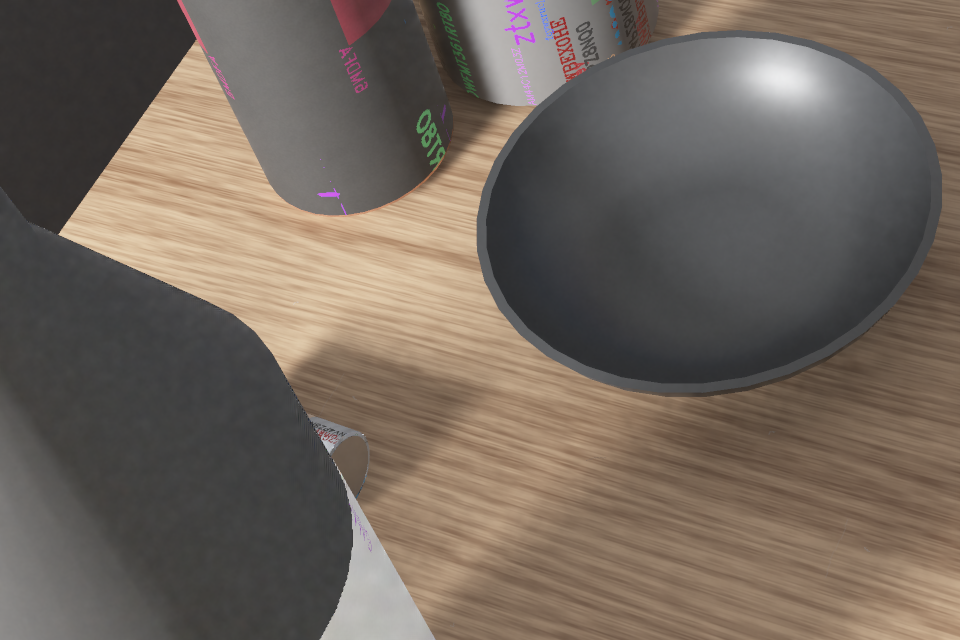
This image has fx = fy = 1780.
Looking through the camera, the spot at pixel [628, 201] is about 22 inches away.
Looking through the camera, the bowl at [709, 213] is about 21 inches away.
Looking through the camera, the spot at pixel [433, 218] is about 23 inches away.
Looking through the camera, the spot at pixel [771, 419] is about 20 inches away.
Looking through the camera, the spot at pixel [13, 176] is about 33 inches away.
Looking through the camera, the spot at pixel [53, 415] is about 10 inches away.
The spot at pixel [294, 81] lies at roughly 21 inches from the camera.
